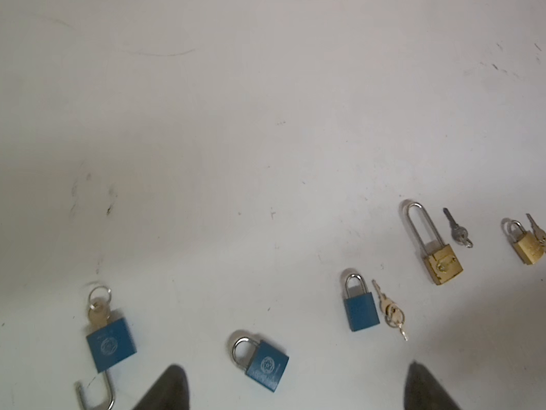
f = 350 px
Operator: Where would the open blue padlock seen at (111, 343) land, top or bottom, once the image is given a quarter-turn counterclockwise?
Robot: bottom
Operator: Does the left side of the frame lie nearer to the brass key seen at (96, 312) than the right side does?
Robot: yes
